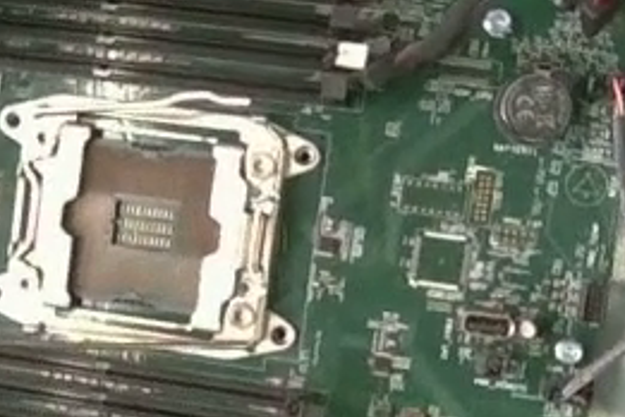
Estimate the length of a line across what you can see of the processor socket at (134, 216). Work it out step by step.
True span: about 8.3 cm
Opposite edges: (16, 204), (275, 232)
Span in pixels = sqrt((275 - 16)^2 + (232 - 204)^2) = 261 px
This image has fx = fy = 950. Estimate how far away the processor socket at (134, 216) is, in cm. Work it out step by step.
Distance = focal length * true span / span in pixels = 950 * 8.3 / 261 = 30.2 cm
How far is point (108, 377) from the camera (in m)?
0.30
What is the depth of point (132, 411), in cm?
30.1
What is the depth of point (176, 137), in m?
0.29
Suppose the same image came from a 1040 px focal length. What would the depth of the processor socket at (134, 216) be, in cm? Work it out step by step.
Distance = focal length * true span / span in pixels = 1040 * 8.3 / 261 = 33.1 cm
